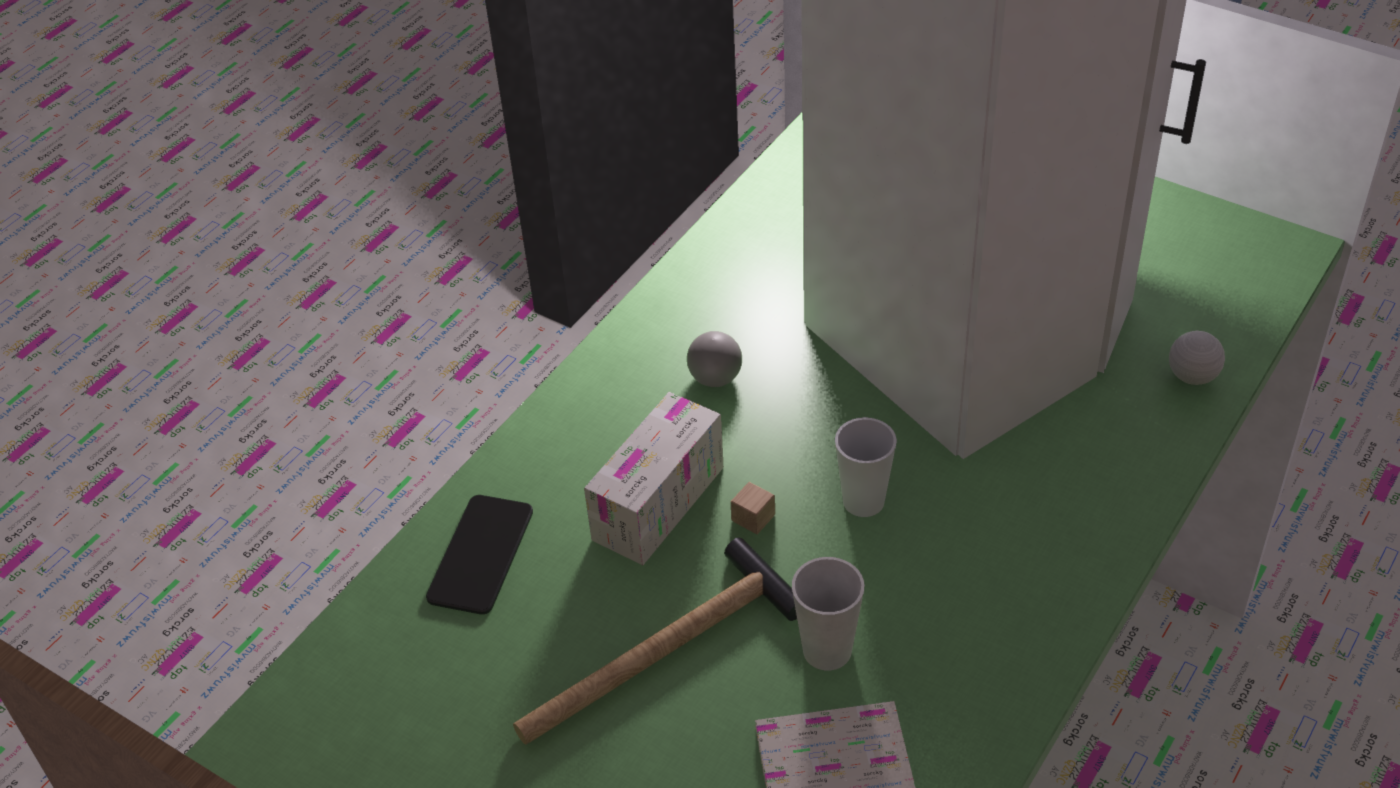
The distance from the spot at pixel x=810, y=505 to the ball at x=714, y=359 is 0.21 m.
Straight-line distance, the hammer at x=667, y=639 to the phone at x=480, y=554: 0.25 m.
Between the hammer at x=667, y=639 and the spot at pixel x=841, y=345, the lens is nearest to the hammer at x=667, y=639.
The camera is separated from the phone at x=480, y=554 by 1.92 m.
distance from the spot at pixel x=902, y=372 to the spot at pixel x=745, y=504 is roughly 0.25 m
